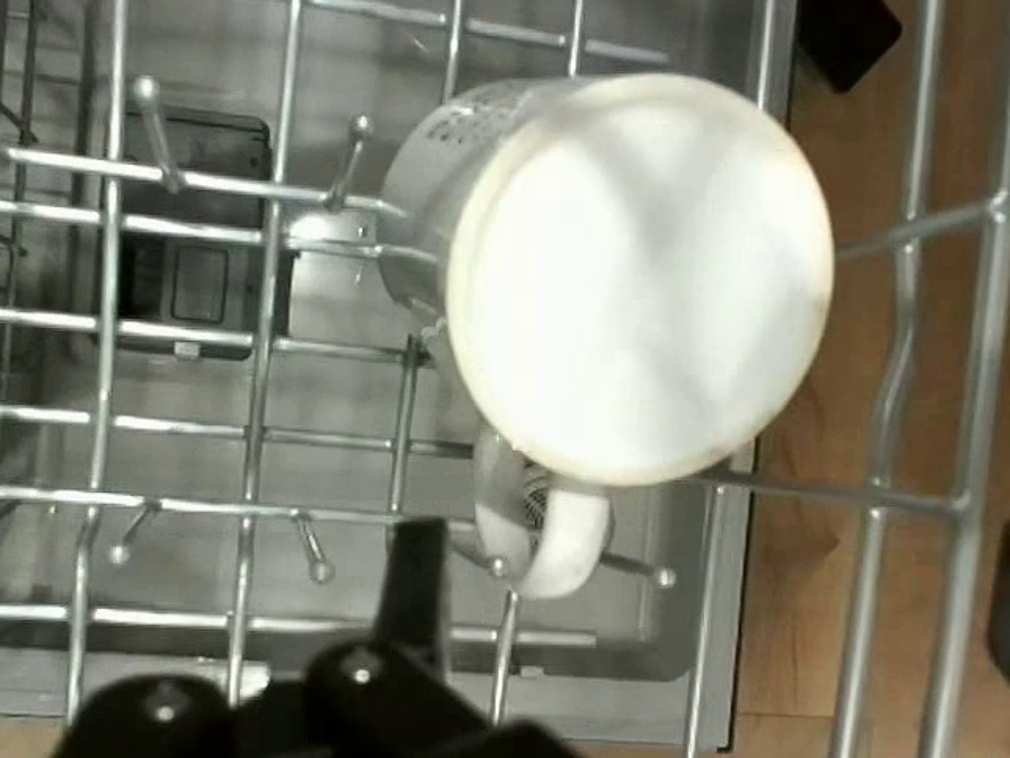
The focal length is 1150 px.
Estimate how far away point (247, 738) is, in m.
0.115
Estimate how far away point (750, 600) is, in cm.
97.8
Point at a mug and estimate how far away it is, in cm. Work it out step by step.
Location: (639, 283)
Opposite edges: (447, 368), (830, 223)
Span in pixels = √((830 − 447)² + (368 − 223)²) = 410 px
Physical span ≈ 8.2 cm
Depth = focal length × physical span / span in pixels = 1150 × 8.2 / 410 = 23.0 cm
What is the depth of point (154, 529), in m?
0.697
